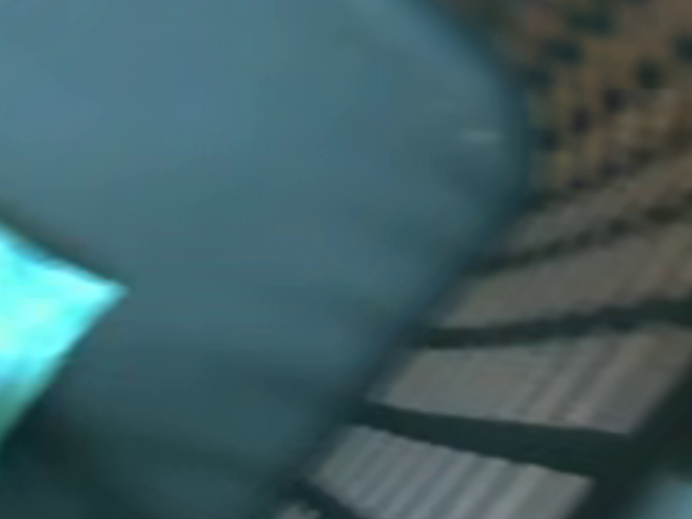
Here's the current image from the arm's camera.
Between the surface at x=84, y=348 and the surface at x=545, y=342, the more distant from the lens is the surface at x=84, y=348.
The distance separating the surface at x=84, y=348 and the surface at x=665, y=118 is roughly 21.9 centimetres.
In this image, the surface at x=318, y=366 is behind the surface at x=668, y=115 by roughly 7.4 centimetres.
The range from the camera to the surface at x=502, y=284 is 33.8 centimetres.
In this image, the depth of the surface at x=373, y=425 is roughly 33.4 centimetres.
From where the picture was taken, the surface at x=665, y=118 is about 30.9 centimetres away.
